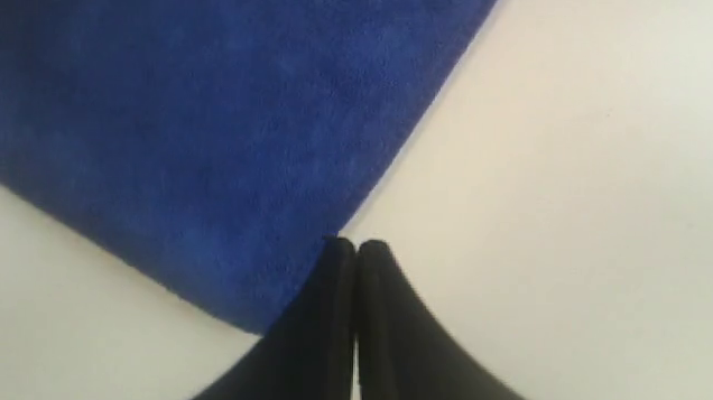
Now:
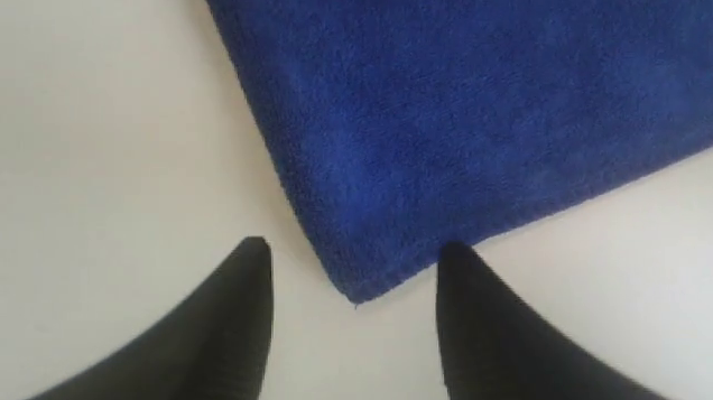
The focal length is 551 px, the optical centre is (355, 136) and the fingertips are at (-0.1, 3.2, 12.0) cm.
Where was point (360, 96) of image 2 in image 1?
[188, 201]
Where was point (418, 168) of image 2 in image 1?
[264, 217]
